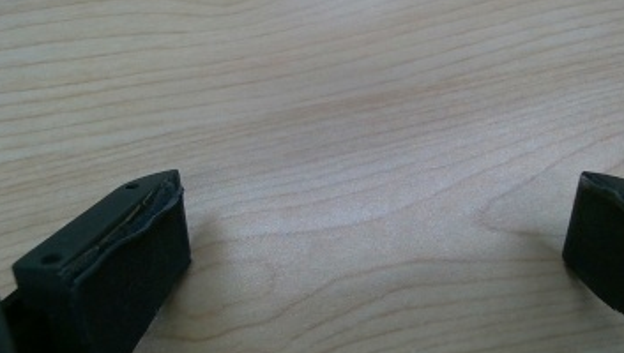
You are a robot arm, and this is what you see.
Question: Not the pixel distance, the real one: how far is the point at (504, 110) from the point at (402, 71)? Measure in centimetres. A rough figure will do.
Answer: 3 cm

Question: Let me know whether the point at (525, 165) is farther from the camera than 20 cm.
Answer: no

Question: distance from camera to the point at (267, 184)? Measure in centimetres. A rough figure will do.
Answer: 11 cm

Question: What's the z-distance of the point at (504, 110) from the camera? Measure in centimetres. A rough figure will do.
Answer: 12 cm

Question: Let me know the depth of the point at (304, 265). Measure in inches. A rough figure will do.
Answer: 4 in

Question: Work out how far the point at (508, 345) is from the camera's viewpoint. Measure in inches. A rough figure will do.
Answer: 4 in

